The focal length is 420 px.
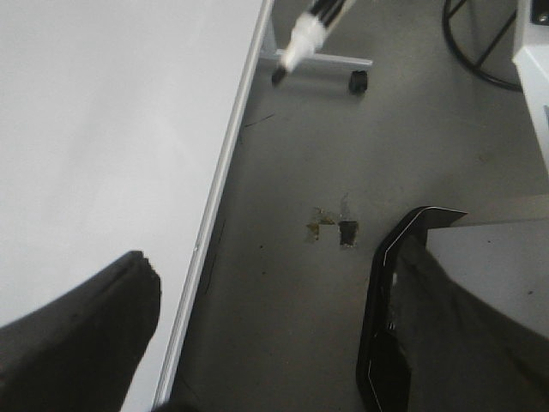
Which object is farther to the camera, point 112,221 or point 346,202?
point 346,202

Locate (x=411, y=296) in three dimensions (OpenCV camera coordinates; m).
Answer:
(0.032, 0.026, 0.101)

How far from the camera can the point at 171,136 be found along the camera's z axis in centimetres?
42.1

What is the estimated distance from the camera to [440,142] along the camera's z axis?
1.12 m

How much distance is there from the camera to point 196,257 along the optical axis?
44.4 centimetres

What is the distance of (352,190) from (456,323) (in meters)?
1.04

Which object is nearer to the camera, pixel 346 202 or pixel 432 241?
pixel 432 241

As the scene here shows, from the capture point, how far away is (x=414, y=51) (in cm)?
120.5

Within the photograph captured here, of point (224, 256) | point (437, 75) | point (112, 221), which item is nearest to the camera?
point (112, 221)

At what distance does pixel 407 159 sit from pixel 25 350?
3.683ft

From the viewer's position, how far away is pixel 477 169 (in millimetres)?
1087

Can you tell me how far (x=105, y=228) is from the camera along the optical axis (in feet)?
1.20

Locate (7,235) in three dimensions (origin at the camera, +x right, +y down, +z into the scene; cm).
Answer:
(-19.4, 3.5, 30.7)

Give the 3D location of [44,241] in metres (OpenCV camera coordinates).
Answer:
(-0.178, 0.042, 0.326)

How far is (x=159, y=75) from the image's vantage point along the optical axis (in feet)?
1.34

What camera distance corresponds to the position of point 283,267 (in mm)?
1069

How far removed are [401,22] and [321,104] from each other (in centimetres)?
34.6

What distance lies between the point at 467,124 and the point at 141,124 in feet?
3.20

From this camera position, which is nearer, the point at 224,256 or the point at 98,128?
the point at 98,128

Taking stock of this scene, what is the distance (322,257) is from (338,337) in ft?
0.63

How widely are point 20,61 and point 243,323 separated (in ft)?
2.80

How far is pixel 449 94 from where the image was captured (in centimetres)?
115.4

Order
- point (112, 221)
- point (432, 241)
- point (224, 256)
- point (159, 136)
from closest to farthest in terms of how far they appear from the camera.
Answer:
1. point (112, 221)
2. point (159, 136)
3. point (432, 241)
4. point (224, 256)
